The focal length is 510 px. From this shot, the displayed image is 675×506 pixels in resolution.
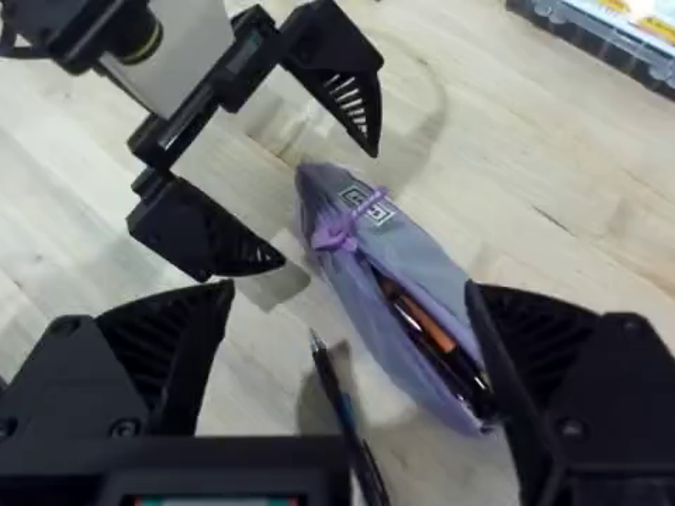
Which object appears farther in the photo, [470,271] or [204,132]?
[204,132]

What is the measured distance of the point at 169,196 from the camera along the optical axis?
286 mm

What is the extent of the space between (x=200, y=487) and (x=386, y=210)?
0.27 m

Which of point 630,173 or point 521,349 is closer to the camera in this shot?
point 521,349

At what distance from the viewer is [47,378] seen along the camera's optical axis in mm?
124

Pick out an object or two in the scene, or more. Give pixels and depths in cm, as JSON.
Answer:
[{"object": "dark pen", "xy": [338, 395], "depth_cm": 38.1}]

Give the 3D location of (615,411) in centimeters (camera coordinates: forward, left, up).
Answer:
(11.0, -5.9, -3.4)

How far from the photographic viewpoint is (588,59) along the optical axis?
16.66 inches

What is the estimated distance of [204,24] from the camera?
230 millimetres

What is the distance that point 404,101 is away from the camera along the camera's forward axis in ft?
1.44

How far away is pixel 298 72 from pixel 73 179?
28.1cm

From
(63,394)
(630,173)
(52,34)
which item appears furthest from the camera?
(630,173)

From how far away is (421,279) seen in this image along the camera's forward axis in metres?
0.31

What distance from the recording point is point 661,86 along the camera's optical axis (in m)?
0.40

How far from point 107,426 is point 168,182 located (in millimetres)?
199

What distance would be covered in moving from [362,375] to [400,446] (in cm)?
5.6

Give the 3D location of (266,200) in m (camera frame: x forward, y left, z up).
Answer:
(0.437, 0.060, 0.045)

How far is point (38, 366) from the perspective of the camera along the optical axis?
5.06 inches
